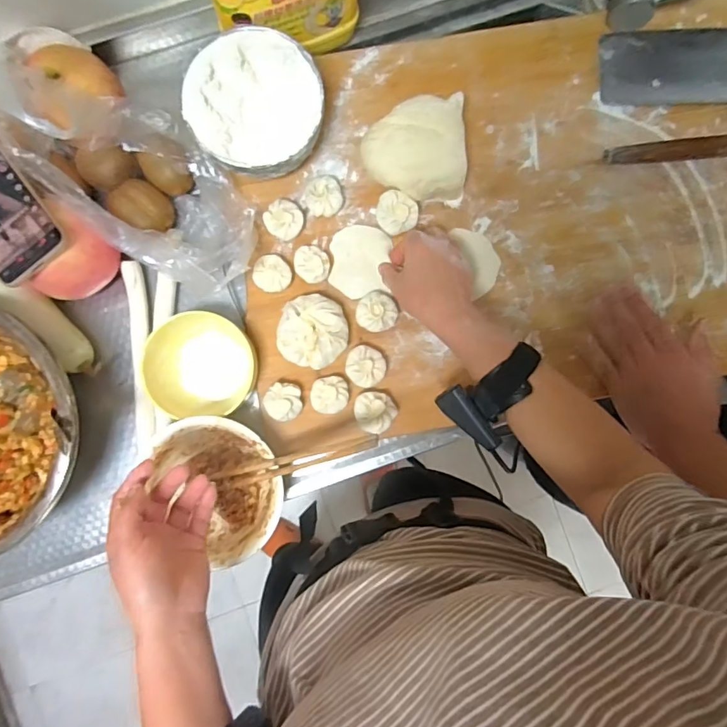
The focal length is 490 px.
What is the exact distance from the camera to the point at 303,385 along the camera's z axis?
537 millimetres

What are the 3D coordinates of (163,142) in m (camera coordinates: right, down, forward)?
(-0.198, -0.218, 0.491)

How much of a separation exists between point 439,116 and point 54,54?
1.300 feet

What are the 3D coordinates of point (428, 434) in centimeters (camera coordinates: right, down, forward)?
(7.4, 8.2, 55.7)

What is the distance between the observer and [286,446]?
20.66 inches

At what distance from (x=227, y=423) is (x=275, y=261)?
0.176 meters

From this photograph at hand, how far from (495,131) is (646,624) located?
511mm

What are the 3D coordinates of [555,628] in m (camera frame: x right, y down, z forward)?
(0.101, 0.140, 0.253)

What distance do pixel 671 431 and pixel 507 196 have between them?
0.302 metres

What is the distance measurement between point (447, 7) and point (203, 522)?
0.631m

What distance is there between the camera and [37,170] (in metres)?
0.450

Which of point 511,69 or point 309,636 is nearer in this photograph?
point 309,636

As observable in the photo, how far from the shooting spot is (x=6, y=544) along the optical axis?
1.472 ft

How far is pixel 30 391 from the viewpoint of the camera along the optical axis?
20.89 inches

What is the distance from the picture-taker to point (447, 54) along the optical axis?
56.3 centimetres

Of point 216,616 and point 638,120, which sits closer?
point 638,120

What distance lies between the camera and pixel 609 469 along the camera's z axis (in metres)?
0.387

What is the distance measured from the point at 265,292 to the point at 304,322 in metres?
0.064

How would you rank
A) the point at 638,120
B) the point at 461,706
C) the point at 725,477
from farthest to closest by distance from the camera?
1. the point at 638,120
2. the point at 725,477
3. the point at 461,706

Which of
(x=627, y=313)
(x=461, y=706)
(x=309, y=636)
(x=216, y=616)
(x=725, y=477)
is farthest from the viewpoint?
(x=216, y=616)

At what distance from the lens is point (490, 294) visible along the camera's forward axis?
1.803ft

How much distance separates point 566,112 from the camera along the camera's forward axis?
567 millimetres
